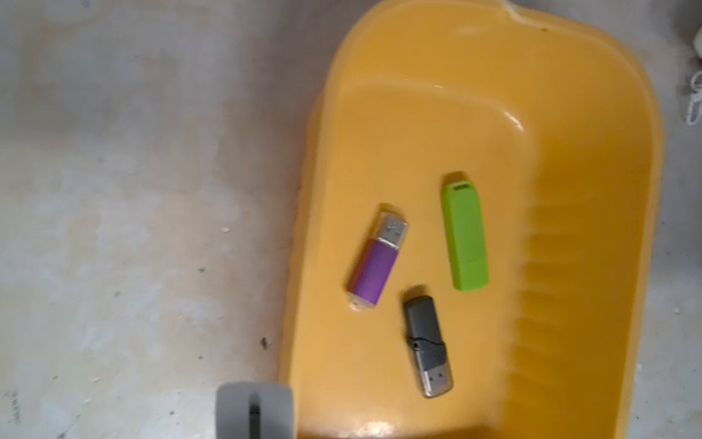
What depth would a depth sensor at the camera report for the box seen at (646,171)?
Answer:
231 millimeters
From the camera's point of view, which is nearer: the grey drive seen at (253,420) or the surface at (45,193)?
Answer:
The grey drive seen at (253,420)
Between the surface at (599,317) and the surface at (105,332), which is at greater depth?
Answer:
The surface at (599,317)
